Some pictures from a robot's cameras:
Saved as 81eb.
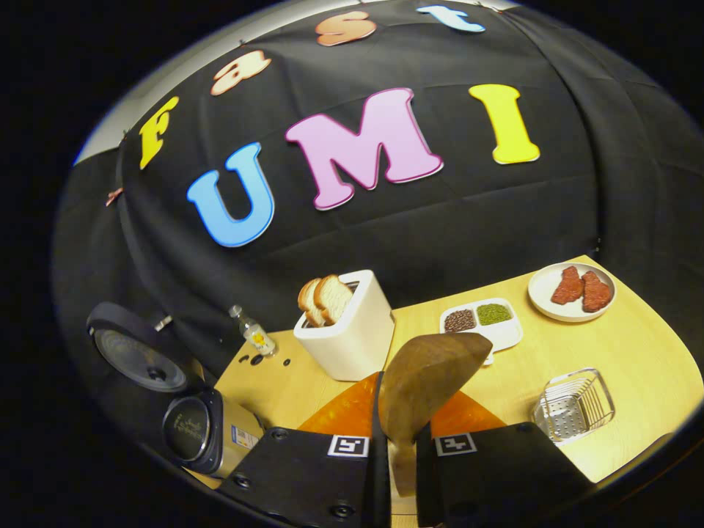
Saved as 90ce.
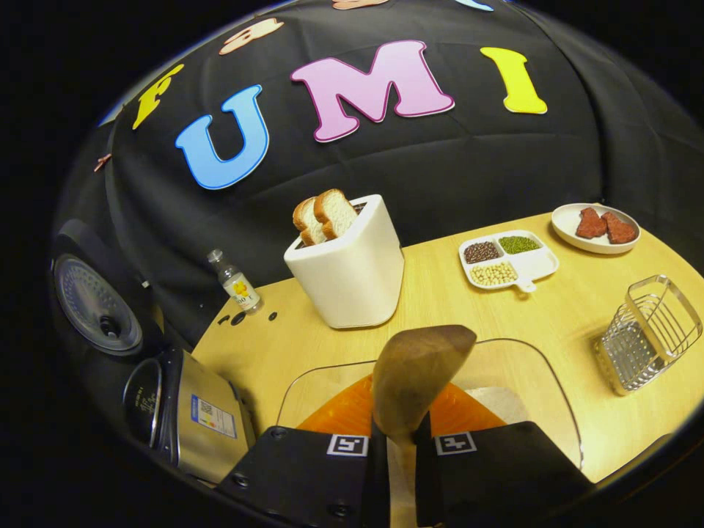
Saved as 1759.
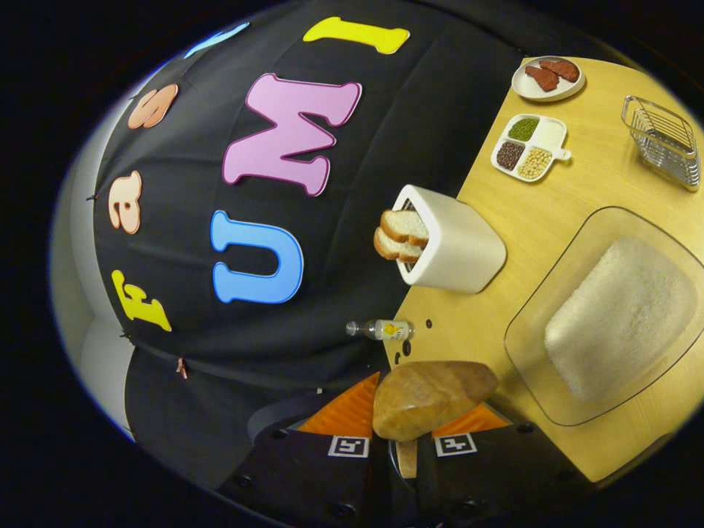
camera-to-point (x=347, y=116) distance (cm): 47.7
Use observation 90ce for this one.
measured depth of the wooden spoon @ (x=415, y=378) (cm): 7.2
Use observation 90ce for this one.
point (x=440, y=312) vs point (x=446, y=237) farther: point (x=446, y=237)
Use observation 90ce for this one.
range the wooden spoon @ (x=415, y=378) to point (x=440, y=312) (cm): 27.7
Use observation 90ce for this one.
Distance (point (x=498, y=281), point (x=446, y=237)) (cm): 22.0
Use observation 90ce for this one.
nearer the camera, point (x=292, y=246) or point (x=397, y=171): point (x=292, y=246)
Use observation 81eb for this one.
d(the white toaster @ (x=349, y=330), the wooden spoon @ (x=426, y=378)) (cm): 31.2
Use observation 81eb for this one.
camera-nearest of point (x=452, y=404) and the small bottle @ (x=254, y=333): point (x=452, y=404)
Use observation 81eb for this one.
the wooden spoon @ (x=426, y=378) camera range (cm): 6.7
